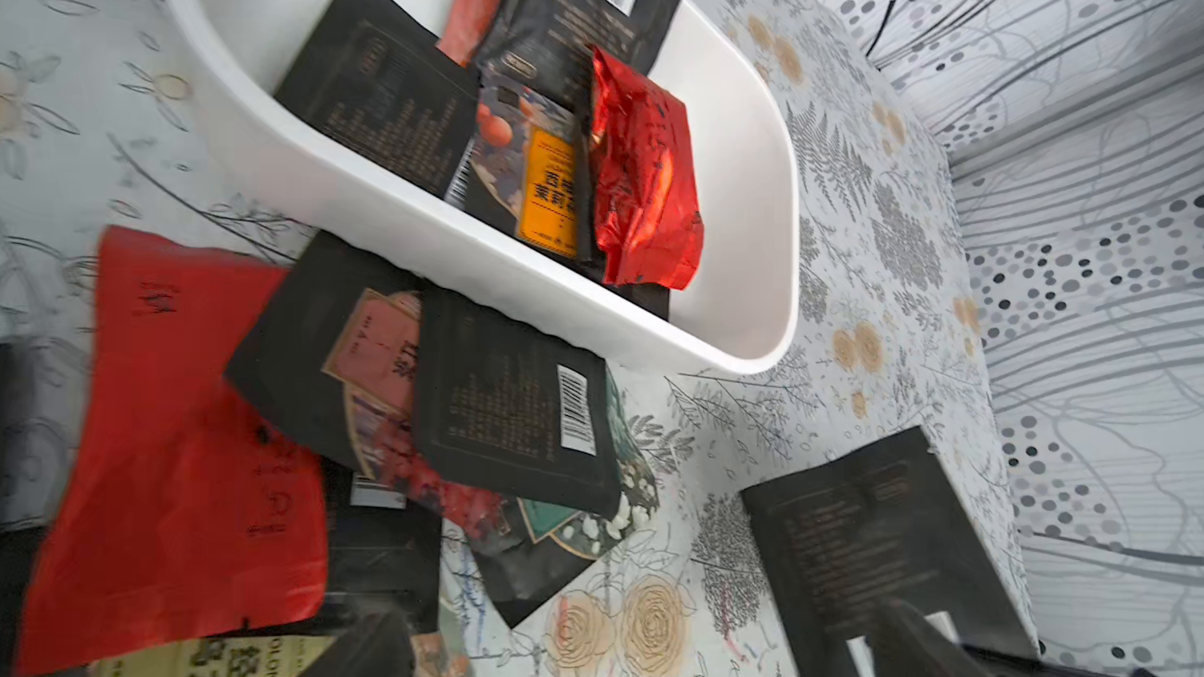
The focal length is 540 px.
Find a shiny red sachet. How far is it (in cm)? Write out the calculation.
Position in the image: (648, 228)
Edge pixels: (593, 171), (692, 165)
Size in pixels = √((692 − 593)² + (171 − 165)²) = 99 px
Real size ≈ 4.0 cm
Depth = focal length × real size ÷ size in pixels = 540 × 4.0 ÷ 99 = 21.8 cm
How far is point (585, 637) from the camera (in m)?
0.217
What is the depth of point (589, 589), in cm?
22.4
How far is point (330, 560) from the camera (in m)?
0.150
